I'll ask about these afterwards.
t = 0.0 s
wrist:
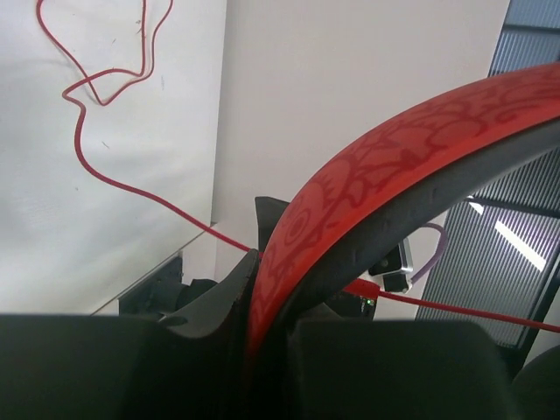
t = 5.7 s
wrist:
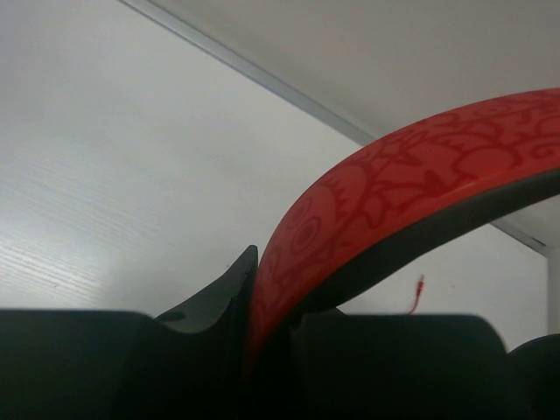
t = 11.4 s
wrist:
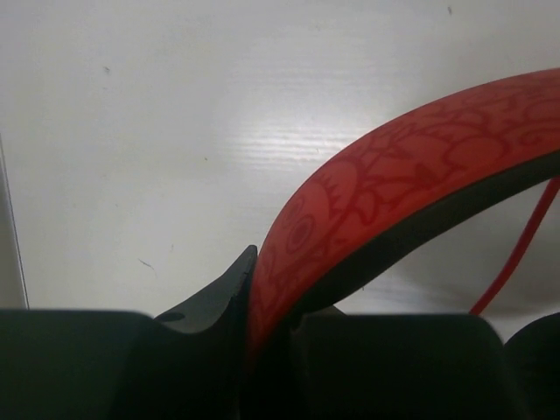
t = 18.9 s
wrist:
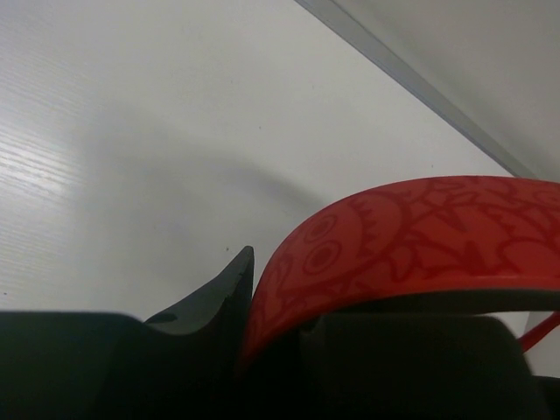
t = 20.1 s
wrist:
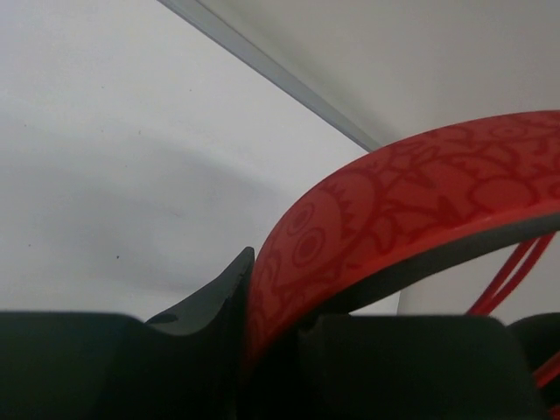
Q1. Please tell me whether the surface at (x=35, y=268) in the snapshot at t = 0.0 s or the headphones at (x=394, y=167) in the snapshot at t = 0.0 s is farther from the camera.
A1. surface at (x=35, y=268) in the snapshot at t = 0.0 s

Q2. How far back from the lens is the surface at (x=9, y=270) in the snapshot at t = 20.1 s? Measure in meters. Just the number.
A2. 0.289

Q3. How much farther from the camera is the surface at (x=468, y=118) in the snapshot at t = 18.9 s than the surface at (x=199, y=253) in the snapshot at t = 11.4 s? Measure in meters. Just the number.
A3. 0.234

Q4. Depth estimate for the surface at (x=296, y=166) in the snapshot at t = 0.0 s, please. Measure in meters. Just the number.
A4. 0.815

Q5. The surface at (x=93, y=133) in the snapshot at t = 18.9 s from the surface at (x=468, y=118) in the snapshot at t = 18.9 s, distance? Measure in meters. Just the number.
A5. 0.512

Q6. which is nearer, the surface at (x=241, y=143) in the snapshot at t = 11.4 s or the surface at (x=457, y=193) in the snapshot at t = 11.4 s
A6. surface at (x=457, y=193) in the snapshot at t = 11.4 s

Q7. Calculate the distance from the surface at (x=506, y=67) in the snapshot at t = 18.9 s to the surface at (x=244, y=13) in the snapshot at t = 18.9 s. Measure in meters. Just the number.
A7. 0.305

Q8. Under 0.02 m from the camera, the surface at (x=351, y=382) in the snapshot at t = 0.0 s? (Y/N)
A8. N

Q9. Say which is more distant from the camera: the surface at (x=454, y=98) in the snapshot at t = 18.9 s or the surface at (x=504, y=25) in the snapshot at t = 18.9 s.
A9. surface at (x=454, y=98) in the snapshot at t = 18.9 s

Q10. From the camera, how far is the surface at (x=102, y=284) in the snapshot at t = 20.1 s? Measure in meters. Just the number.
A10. 0.344

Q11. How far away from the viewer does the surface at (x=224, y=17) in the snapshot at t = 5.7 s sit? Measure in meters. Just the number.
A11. 0.466

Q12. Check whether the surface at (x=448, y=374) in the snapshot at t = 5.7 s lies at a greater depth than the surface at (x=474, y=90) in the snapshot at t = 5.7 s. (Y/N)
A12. N

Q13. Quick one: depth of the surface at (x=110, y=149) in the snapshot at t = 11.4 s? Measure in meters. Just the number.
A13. 0.305

